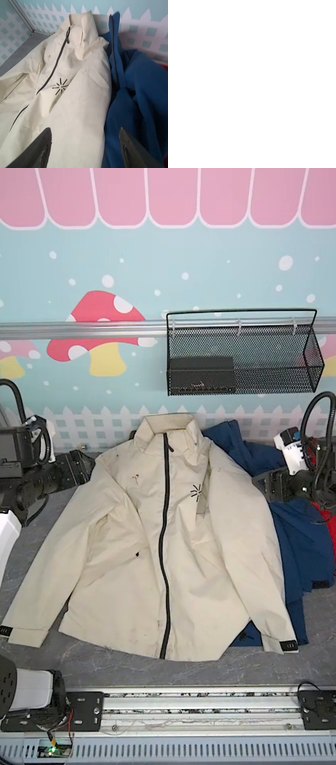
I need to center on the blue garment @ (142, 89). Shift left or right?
right
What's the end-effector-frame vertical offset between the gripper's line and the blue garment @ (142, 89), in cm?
1.6 up
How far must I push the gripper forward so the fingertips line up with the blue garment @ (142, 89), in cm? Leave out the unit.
5.7
